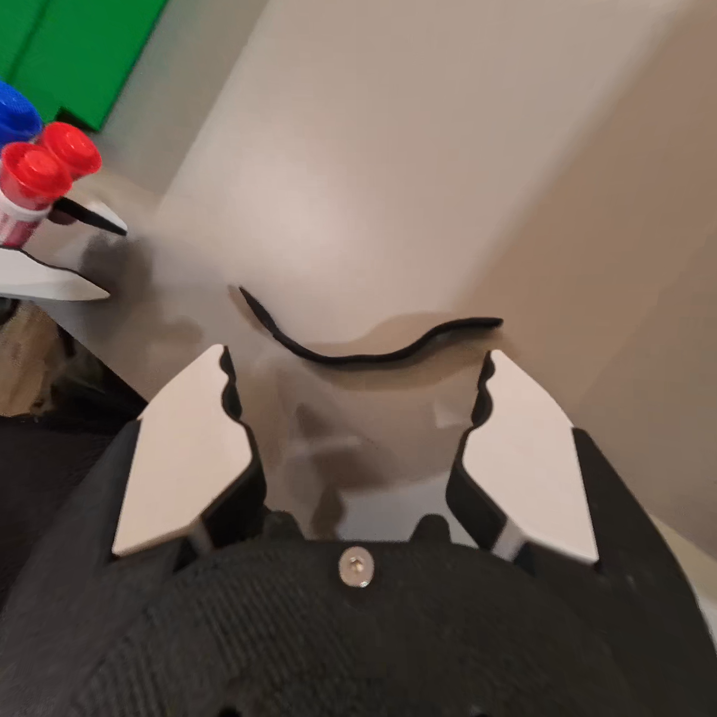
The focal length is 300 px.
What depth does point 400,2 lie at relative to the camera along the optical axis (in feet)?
0.585

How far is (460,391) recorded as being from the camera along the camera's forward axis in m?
0.149

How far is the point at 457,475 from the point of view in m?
0.073

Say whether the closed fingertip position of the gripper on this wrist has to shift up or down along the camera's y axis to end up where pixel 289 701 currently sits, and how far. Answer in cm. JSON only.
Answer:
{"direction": "down", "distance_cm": 5.0}

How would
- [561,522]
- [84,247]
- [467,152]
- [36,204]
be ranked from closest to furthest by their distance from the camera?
[561,522]
[36,204]
[467,152]
[84,247]

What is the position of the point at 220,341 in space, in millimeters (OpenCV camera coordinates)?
(-85, -11, 186)

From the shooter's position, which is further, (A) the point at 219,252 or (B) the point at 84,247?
(B) the point at 84,247

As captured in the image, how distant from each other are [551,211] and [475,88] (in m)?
0.081

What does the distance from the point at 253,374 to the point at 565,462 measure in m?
0.155

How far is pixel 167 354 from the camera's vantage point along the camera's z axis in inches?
7.68

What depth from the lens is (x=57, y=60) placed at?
19.3 cm

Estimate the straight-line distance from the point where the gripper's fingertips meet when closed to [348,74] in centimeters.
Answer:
17.0

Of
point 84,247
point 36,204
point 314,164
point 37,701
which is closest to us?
point 37,701

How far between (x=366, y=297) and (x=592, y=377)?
0.113m

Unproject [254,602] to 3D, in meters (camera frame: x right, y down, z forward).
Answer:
(-0.016, 0.037, 0.046)

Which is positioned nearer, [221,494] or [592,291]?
[221,494]

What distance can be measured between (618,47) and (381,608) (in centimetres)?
24.6

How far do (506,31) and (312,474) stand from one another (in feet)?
0.850

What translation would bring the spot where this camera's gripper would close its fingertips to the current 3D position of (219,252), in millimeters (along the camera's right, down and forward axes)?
(-89, -61, 48)

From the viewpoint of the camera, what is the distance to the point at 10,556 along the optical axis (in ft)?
0.523

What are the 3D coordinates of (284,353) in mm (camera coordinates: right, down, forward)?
(-43, -3, 175)

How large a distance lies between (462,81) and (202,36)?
194 millimetres

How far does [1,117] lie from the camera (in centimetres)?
10.9

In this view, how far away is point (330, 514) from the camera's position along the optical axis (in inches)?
6.24

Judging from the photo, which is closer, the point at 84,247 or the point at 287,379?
the point at 287,379

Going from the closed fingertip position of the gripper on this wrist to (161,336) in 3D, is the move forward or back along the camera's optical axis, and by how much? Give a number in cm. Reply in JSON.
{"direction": "forward", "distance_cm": 5.2}

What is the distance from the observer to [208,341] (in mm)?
189
